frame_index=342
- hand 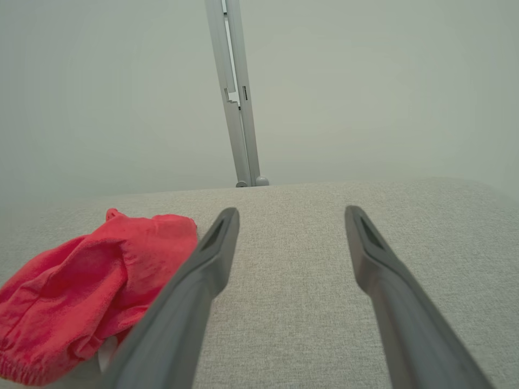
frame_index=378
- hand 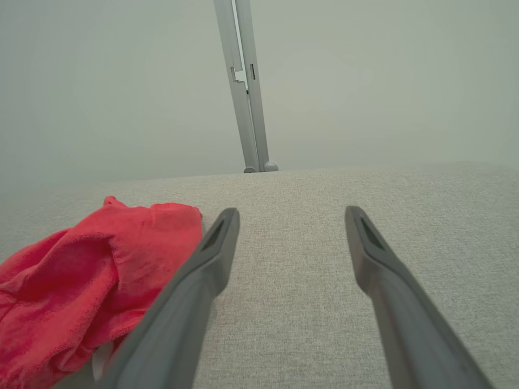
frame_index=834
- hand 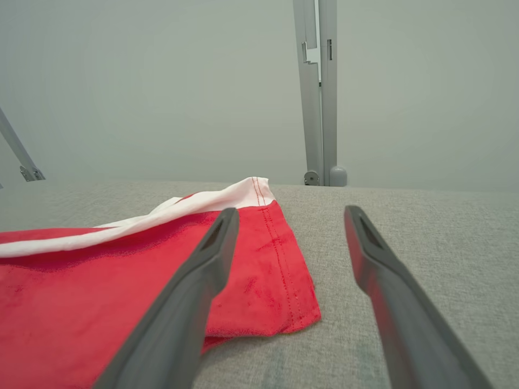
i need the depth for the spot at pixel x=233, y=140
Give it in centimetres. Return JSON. {"result_cm": 64.6}
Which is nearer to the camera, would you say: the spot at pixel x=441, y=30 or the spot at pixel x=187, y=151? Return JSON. {"result": "spot at pixel x=441, y=30"}
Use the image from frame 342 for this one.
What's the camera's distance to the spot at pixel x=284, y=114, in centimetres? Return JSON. {"result_cm": 71.5}
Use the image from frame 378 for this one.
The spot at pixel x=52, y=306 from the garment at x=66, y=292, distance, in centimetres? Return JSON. {"result_cm": 1.0}
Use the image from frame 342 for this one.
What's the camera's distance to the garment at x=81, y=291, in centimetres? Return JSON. {"result_cm": 19.4}
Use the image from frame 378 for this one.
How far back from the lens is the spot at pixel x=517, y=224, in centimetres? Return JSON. {"result_cm": 26.4}
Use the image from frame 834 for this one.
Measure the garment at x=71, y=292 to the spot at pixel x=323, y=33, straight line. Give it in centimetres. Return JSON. {"result_cm": 51.9}
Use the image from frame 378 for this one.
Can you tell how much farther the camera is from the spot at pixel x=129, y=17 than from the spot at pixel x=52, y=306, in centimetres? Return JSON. {"result_cm": 45.2}
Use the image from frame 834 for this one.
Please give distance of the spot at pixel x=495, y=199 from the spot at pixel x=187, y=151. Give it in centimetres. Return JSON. {"result_cm": 64.0}
